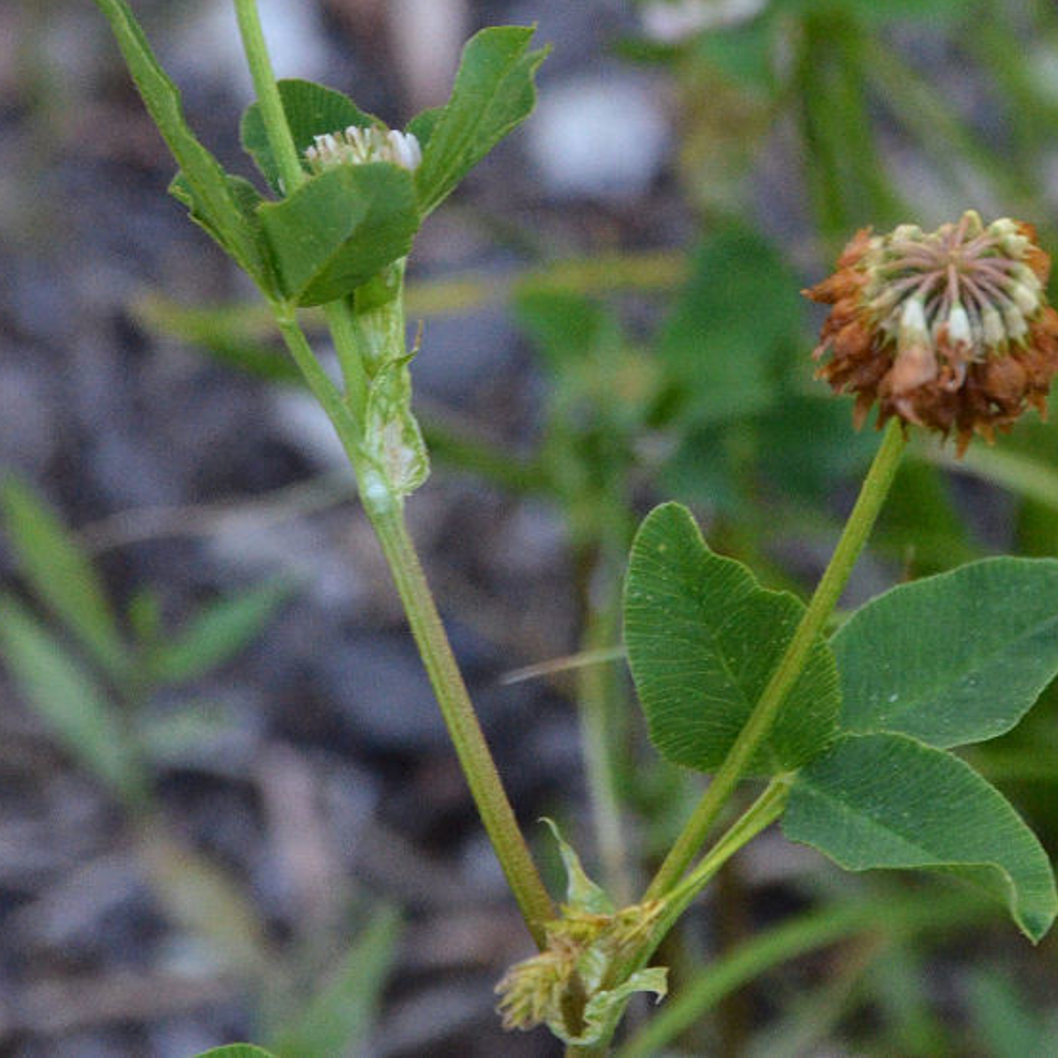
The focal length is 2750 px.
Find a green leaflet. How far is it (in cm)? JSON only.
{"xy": [921, 821], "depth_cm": 18.0}
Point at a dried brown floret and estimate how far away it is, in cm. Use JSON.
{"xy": [942, 326], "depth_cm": 16.9}
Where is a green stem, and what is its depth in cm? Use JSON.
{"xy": [375, 483], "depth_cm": 18.2}
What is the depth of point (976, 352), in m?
0.169
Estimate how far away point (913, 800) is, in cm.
18.1
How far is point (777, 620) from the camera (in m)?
0.182
